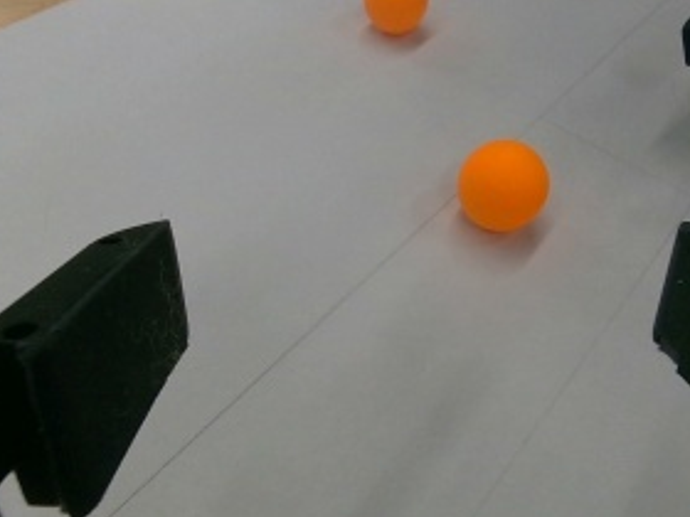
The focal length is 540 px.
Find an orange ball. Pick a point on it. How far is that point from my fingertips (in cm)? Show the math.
Where the fingertips would meet: at (409, 269), depth ≈ 10.8 cm
Orange ball: at (503, 176), depth ≈ 22.4 cm
Forward = object depth - fingertip depth = 22.4 - 10.8 = 11.6 cm
Right of the fingertips ≈ 4.5 cm
Down from the fingertips ≈ -4.5 cm
Straight-line distance = √(forward² + right² + down²) = √(11.6² + 4.5² + (-4.5)²) = 13.2 cm
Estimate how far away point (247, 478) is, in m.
0.18
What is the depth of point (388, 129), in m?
0.29
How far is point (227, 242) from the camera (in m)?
0.24
